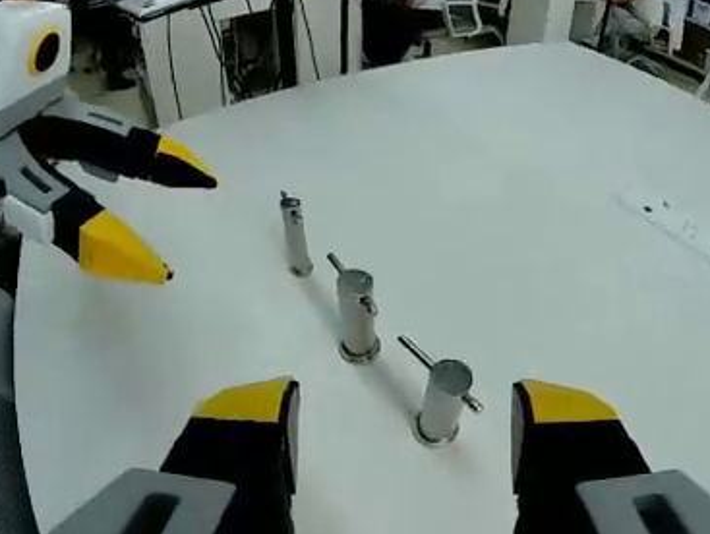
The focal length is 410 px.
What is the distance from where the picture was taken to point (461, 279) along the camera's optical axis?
0.982ft

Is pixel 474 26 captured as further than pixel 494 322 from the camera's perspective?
Yes

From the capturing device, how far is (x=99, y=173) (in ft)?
0.77

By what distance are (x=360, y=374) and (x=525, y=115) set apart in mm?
438

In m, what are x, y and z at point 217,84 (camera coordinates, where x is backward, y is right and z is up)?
(-1.799, -0.697, 0.877)

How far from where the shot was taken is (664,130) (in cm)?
48.6

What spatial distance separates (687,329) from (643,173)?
24.5cm

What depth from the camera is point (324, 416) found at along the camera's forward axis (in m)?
0.23

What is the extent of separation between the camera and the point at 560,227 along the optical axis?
0.34 meters

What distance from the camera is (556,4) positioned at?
2.47 m

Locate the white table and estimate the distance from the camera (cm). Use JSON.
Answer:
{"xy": [608, 157], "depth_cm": 42.4}

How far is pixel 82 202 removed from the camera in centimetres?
13.9

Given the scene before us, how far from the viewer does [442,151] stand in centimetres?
43.0

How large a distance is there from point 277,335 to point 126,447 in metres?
0.13

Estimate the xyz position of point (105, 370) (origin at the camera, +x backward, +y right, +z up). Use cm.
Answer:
(-24.3, -17.4, -7.9)

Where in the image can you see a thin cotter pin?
(414, 353)

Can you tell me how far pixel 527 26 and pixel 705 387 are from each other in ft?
11.20

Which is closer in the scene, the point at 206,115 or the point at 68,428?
the point at 68,428

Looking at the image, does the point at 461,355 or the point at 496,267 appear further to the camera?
the point at 496,267
